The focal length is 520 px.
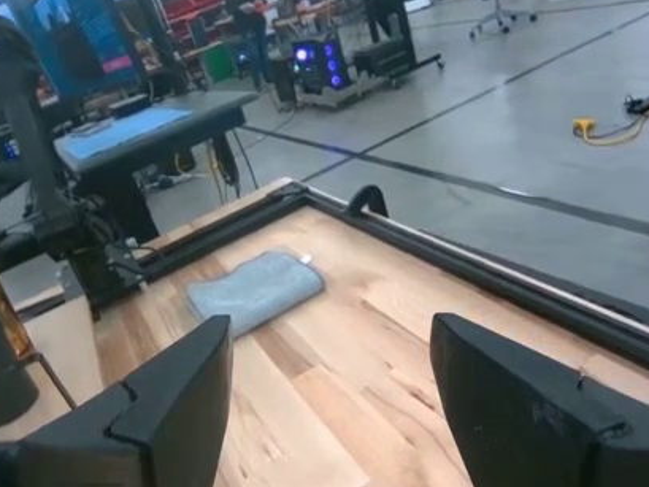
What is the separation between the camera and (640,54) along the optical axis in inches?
146.79

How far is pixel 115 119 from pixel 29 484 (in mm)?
1594

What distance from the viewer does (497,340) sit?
0.093 m

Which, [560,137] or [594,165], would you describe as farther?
[560,137]

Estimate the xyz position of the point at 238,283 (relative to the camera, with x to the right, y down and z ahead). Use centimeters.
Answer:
(-11.8, 5.4, 69.9)

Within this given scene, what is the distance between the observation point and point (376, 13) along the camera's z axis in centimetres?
473.4

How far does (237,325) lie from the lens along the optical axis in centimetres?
61.2

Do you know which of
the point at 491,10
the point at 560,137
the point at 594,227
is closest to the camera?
the point at 594,227

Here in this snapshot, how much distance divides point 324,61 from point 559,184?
2762 millimetres

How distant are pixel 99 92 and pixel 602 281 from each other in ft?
5.657

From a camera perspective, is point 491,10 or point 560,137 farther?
point 491,10

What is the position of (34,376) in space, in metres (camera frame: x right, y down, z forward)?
(-0.338, 0.155, 0.571)

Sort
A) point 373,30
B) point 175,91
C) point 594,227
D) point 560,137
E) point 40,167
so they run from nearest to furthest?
point 40,167
point 175,91
point 594,227
point 560,137
point 373,30

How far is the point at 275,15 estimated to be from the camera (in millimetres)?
5099

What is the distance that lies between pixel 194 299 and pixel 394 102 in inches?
158.39

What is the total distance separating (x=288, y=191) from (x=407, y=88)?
13.112 ft

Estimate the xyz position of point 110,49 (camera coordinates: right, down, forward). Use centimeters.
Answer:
(-42.6, -38.5, 98.8)

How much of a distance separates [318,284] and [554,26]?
17.244ft

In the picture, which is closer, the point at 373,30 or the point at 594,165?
the point at 594,165

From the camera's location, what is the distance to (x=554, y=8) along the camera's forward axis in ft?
17.662

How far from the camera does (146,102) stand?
1.501 metres

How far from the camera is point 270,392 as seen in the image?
516mm

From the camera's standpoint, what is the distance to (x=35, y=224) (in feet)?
2.298
